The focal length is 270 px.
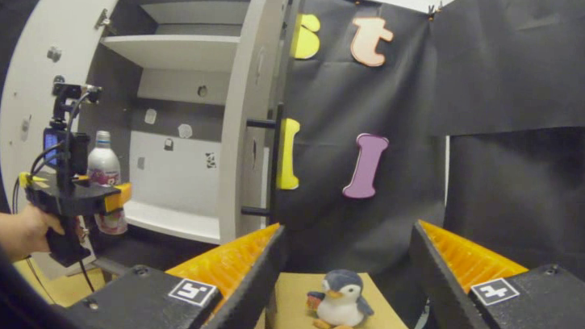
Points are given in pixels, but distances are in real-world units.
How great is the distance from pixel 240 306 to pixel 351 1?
1.314 meters

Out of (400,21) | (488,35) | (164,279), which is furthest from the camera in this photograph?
(400,21)

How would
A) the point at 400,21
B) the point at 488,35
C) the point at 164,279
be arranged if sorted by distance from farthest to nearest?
the point at 400,21 → the point at 488,35 → the point at 164,279

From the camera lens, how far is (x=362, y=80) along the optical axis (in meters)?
0.985

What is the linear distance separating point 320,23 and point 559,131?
1.038 m

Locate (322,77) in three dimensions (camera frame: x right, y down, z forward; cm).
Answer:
(11.5, -40.3, 98.9)

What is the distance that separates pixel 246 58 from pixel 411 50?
1.052 m

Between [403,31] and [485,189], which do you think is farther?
[403,31]

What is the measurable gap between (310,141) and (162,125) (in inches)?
21.95

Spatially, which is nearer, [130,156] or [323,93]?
[130,156]

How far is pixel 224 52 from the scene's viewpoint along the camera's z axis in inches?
20.50

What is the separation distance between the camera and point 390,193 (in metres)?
1.007

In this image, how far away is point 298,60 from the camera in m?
0.967

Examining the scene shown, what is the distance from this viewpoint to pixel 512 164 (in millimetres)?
569

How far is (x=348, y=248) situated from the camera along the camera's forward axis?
3.377ft

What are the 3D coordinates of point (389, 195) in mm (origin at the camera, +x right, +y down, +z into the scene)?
(393, 156, 1009)

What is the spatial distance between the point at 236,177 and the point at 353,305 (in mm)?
565

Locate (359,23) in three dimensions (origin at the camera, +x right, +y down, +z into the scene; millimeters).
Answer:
(281, -719, 971)

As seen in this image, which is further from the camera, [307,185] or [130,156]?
[307,185]

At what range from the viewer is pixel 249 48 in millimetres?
201

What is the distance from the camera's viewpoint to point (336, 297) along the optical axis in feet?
1.805

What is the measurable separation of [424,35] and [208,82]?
98.3 centimetres

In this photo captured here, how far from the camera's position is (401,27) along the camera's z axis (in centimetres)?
95.3
